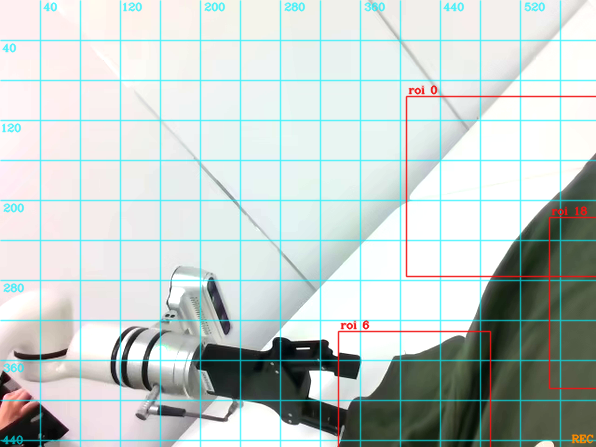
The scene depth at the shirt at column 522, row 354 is 0.394 meters.
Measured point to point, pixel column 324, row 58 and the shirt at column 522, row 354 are 0.690 meters apart.
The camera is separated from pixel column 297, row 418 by 0.511 meters.
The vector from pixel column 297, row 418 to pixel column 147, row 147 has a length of 0.542 meters.
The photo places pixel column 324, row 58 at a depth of 0.962 meters.
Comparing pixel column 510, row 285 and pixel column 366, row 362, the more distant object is pixel column 366, row 362.
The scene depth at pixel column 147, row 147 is 0.895 meters.
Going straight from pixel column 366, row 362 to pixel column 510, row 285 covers 0.187 meters.
